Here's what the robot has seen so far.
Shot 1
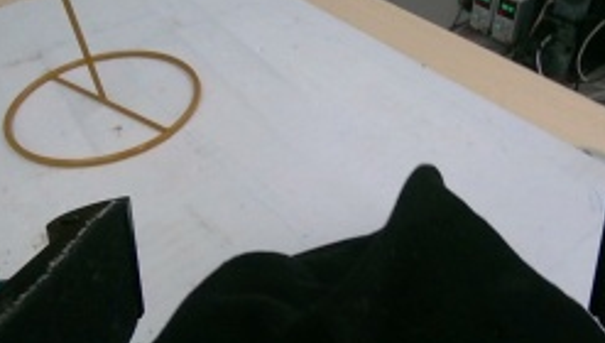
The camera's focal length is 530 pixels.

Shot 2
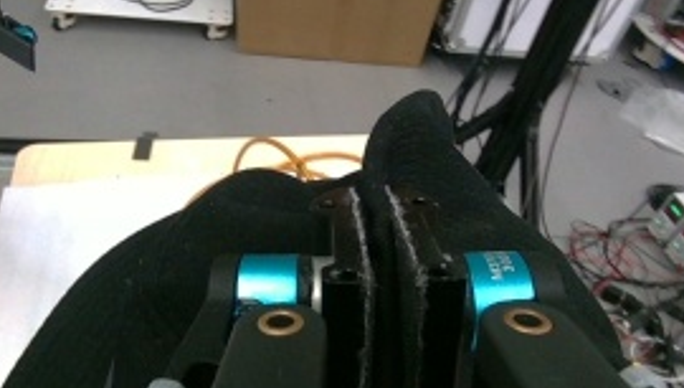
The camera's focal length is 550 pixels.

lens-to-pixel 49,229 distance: 56.9 centimetres.
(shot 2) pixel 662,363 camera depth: 141.9 centimetres.
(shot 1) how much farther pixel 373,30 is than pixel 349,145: 15.8 centimetres.
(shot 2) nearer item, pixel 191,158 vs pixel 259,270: Pixel 259,270.
